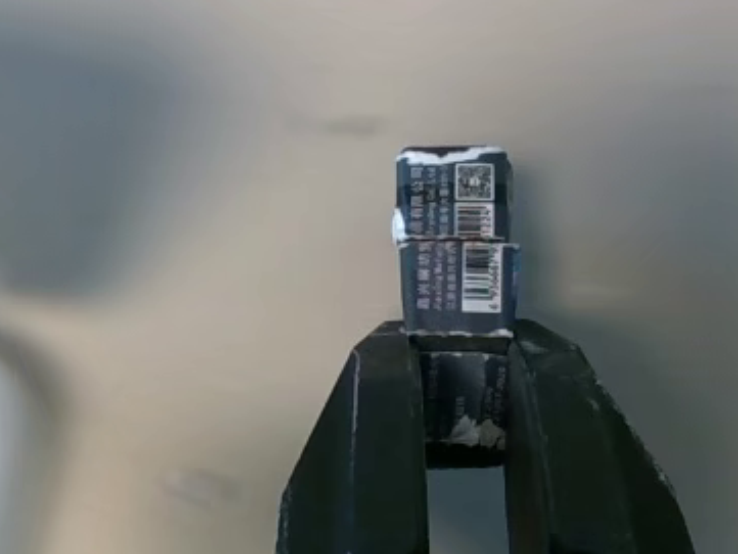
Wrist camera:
(1) Does the gap between the lens and point (x=144, y=229) exceed 30 cm? Write 1 for yes and 0 for no.
Solution: 0
(2) What distance separates point (x=632, y=424) from the camera? Use a full sentence.
Solution: The z-distance from the camera to point (x=632, y=424) is 12.5 cm.
(3) What is the depth value of point (x=305, y=416)? Use a full sentence.
Solution: Point (x=305, y=416) sits 12.9 cm from the camera.
